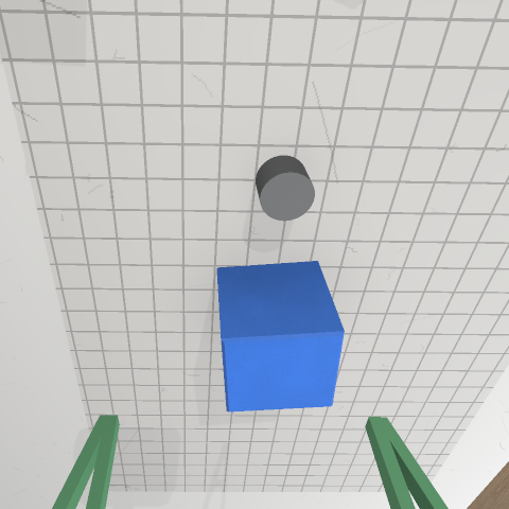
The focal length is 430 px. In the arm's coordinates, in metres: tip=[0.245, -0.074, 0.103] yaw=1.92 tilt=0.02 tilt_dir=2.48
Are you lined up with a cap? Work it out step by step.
Cap: at (284, 188)
Where the gripper would land: (222, 212)
Offset right in the picture ≈ 0.022 m
Offset up in the picture ≈ 0.021 m
Picture right, in the arm's axes = (cos(yaw), sin(yaw)) = (cos(1.92), sin(1.92)) = (-0.342, 0.940)
Picture up, in the arm's axes = (-sin(yaw), cos(yaw)) = (-0.940, -0.342)
Move = offset right * picture right + offset up * picture up = 0.022 * (-0.342, 0.940) + 0.021 * (-0.940, -0.342) = (-0.027, 0.013) m
Goal = tip + move = (0.245, -0.074) + (-0.027, 0.013) = (0.218, -0.061) m
Length of the move = sqrt((-0.027)^2 + 0.013^2) = 0.030 m
Lined up (within 0.02 m)? 0.030 >= 0.02, so no
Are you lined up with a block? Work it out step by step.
Block: at (278, 336)
Where the gripper would land: (222, 212)
Offset right in the picture ≈ 0.020 m
Offset up in the picture ≈ -0.029 m
Picture right, in the arm's axes = (cos(yaw), sin(yaw)) = (cos(1.92), sin(1.92)) = (-0.342, 0.940)
Picture up, in the arm's axes = (-sin(yaw), cos(yaw)) = (-0.940, -0.342)
Move = offset right * picture right + offset up * picture up = 0.020 * (-0.342, 0.940) + (-0.029) * (-0.940, -0.342) = (0.020, 0.029) m
Goal = tip + move = (0.245, -0.074) + (0.020, 0.029) = (0.265, -0.045) m
Length of the move = sqrt(0.020^2 + 0.029^2) = 0.035 m
Lined up (within 0.02 m)? 0.035 >= 0.02, so no
